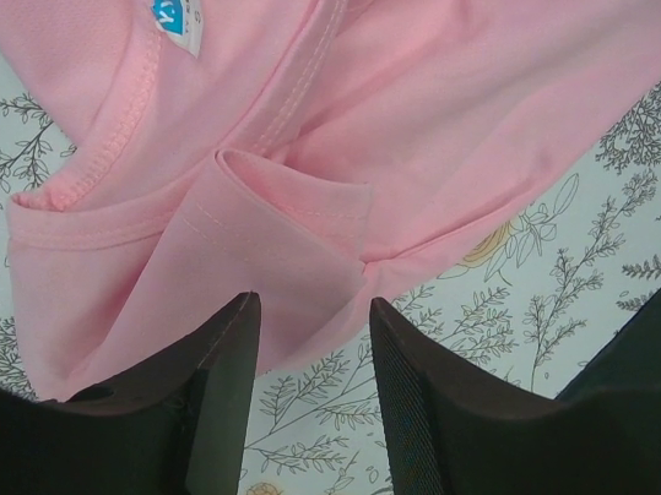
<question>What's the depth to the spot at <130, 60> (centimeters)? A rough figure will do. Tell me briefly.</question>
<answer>The spot at <130, 60> has a depth from the camera of 16 cm.</answer>
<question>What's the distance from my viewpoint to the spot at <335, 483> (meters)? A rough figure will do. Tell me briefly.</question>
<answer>The spot at <335, 483> has a depth from the camera of 0.25 m.</answer>
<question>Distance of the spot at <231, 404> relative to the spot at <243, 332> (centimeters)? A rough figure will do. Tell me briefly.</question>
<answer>The 3D distance between the spot at <243, 332> and the spot at <231, 404> comes to 2 cm.</answer>
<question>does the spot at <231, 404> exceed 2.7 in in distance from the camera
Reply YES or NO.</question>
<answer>YES.</answer>
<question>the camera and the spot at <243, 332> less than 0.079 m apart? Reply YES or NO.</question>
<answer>NO.</answer>
